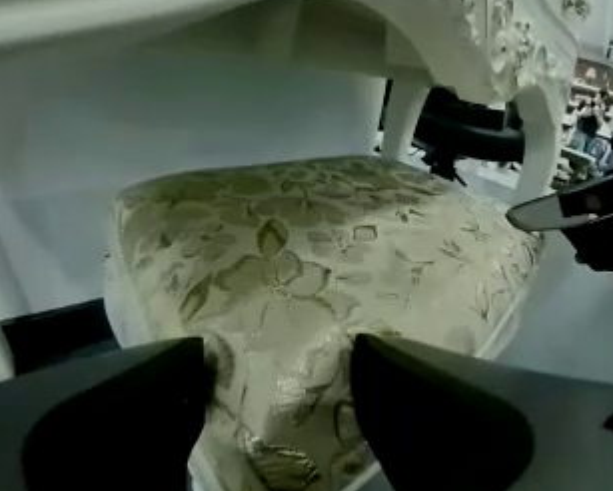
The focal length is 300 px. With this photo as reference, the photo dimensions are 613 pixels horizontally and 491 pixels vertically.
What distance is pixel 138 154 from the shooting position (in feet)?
1.388

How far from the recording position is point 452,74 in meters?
0.154

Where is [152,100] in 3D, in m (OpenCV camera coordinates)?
(-0.235, -0.218, 0.393)

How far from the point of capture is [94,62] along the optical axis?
310 millimetres

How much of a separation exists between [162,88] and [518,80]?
1.500ft

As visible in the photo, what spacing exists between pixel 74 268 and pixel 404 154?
789 mm

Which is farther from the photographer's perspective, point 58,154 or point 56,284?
point 56,284

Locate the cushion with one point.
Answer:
(322,246)

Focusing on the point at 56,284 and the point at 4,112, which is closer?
the point at 4,112

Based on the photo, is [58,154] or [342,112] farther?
[342,112]

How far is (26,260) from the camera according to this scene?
38.0 centimetres

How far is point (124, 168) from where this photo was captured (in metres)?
0.420

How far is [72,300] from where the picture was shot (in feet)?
1.529

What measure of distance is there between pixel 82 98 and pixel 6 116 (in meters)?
0.110

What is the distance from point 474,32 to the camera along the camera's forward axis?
0.407ft

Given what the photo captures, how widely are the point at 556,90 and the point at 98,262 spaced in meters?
0.738

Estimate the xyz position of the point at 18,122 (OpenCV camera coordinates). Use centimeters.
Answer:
(-38.7, -15.2, 28.3)

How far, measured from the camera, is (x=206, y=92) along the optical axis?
44.2cm
